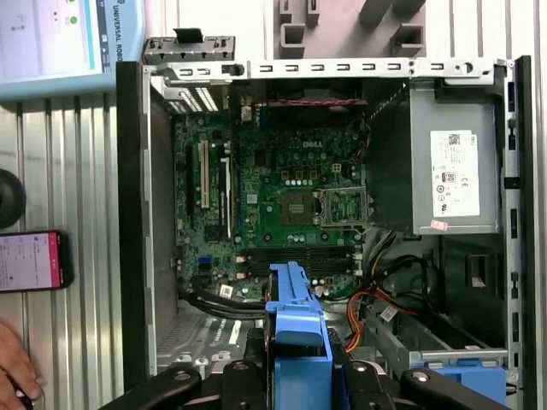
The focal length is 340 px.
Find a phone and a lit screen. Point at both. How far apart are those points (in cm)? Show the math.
Phone: pixel (30, 261), depth ≈ 44.5 cm
Lit screen: pixel (56, 38), depth ≈ 42.8 cm
Difference across the image ≈ 29.2 cm
Depth difference = 44.5 − 42.8 = 1.7 cm
Distance = √(difference across the image² + depth difference²) = √(29.2² + 1.7²) = 29.2 cm
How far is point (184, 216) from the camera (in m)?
0.442
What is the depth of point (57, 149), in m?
0.458
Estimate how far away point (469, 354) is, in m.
0.295
